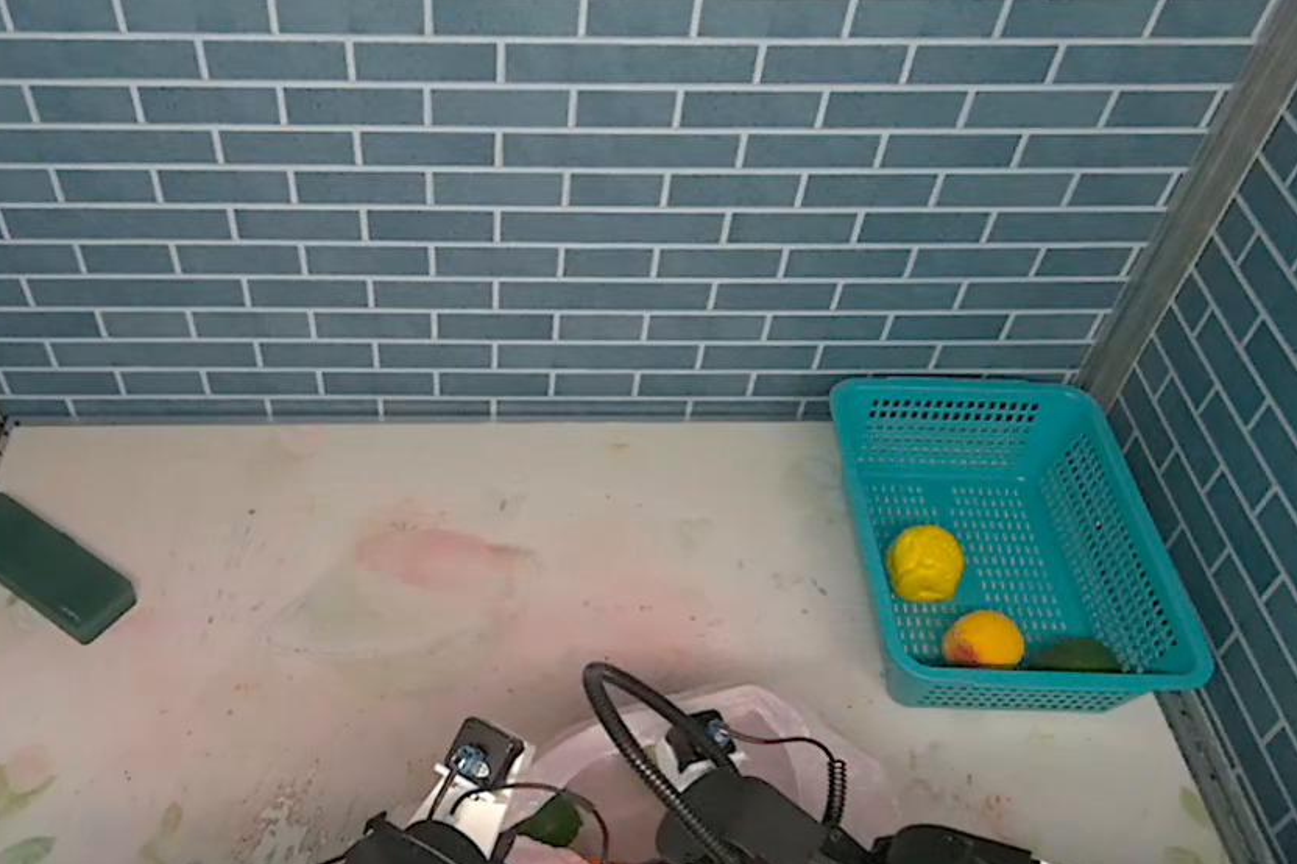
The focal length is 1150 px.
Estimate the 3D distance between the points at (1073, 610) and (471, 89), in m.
0.732
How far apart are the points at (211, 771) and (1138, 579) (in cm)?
82.9
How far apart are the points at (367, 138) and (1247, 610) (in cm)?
88.1
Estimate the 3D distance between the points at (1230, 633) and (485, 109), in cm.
81.2
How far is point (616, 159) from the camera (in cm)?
103.5
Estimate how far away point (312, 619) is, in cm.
108.6
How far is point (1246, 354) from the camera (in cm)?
101.3
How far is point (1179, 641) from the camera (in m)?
0.958
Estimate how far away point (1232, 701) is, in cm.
103.2
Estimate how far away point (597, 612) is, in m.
1.090
